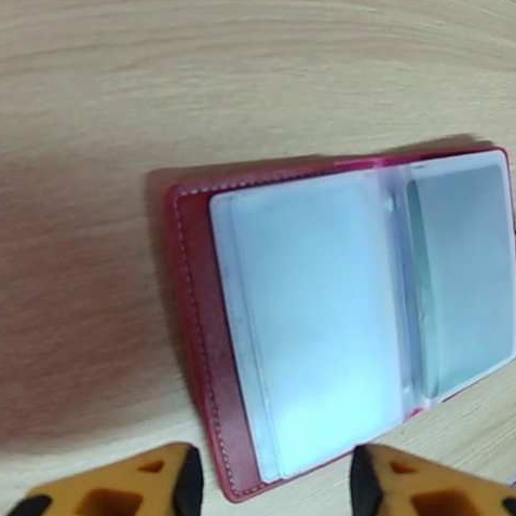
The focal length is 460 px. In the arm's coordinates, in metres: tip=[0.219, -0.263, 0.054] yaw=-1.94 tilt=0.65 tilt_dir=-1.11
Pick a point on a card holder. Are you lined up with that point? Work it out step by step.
Card holder: pixel (195, 333)
Spot straight below the gripper: (210, 403)
Gap right in the picture ≈ -0.003 m
Gap up in the picture ≈ 0.022 m
Picture right, in the arm's axes = (cos(yaw), sin(yaw)) = (cos(-1.94), sin(-1.94)) = (-0.361, -0.933)
Picture up, in the arm's axes = (-sin(yaw), cos(yaw)) = (0.933, -0.361)
Move = gap right · picture right + gap up · picture up = -0.003 · (-0.361, -0.933) + 0.022 · (0.933, -0.361) = (0.022, -0.005) m
Target = tip + move = (0.219, -0.263) + (0.022, -0.005) = (0.241, -0.268) m
Distance to move = √(0.022² + (-0.005)²) = 0.023 m
Lined up (within 0.02 m)? 0.023 ≥ 0.02, so no
